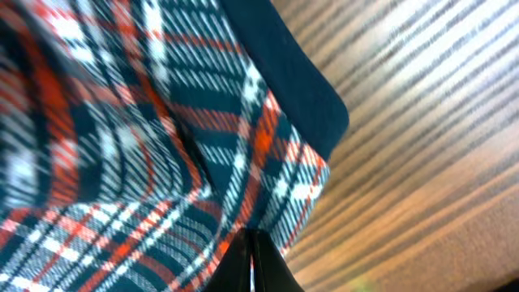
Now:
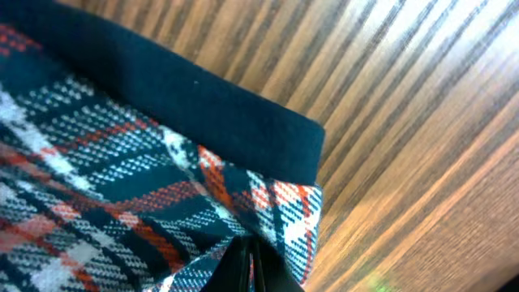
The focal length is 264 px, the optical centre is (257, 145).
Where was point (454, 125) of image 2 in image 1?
[513, 144]
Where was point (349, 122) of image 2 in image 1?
[449, 115]
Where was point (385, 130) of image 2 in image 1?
[468, 131]
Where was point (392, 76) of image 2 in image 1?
[493, 89]
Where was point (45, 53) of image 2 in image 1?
out of view
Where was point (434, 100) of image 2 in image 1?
[510, 118]
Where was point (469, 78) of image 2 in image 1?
out of view
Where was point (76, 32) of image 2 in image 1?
out of view
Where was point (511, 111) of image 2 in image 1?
out of view
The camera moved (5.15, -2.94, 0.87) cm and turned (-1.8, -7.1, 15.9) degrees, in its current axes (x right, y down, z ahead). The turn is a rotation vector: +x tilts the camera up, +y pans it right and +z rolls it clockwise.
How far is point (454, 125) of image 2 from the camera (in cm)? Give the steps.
In image 1: (513, 144)
Lens distortion: small
Without the rotation = (513, 144) rotated by (1.8, 7.1, -15.9) degrees = (573, 49)
Shift in x = 573 - 454 = 119 px
Pixels from centre = 573 - 257 = 316 px
Depth = (focal length · move right - pixels from centre · move ahead) / shift = (264 · 5.15 - 316 · 0.87) / 119 = (1359.6 - 274.92) / 119 = 1084.68 / 119 = 9.1 cm
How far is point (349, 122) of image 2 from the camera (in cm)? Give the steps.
In image 1: (449, 115)
Lens distortion: small
Without the rotation = (449, 115) rotated by (1.8, 7.1, -15.9) degrees = (486, 41)
Shift in x = 486 - 349 = 137 px
Pixels from centre = 486 - 257 = 229 px
Depth = (focal length · move right - pixels from centre · move ahead) / shift = (264 · 5.15 - 229 · 0.87) / 137 = (1359.6 - 199.23) / 137 = 1160.37 / 137 = 8.5 cm
